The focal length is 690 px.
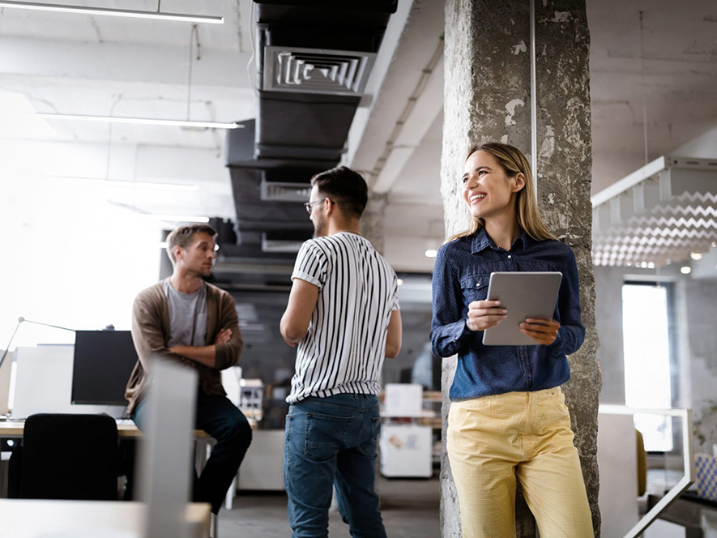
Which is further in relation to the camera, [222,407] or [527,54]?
[222,407]

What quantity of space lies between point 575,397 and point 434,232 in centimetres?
874

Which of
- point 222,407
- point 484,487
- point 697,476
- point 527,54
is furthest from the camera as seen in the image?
point 697,476

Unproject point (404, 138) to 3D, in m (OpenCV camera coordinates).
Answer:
(0.43, -1.20, 6.33)

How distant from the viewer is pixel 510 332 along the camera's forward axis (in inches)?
69.3

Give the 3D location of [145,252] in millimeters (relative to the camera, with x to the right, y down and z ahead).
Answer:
(-3202, -249, 10276)

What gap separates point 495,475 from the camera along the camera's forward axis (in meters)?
1.77

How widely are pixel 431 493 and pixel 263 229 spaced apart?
11.5ft

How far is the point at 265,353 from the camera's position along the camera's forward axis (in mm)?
10951

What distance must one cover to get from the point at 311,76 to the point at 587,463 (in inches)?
113

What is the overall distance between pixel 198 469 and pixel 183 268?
1.02 m

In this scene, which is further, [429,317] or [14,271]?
[429,317]

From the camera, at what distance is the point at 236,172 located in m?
6.32

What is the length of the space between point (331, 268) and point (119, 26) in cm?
435

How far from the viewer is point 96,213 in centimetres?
976

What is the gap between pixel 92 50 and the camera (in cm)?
577

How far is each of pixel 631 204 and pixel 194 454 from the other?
385 cm

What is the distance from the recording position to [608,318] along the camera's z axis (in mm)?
5130

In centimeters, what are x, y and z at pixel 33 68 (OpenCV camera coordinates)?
(-271, -167, 569)

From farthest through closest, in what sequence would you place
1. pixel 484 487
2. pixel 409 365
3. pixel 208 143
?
pixel 409 365 > pixel 208 143 > pixel 484 487

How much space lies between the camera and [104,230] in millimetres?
9929

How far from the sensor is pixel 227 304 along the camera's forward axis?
3.40 metres

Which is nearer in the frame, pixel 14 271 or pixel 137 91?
pixel 137 91
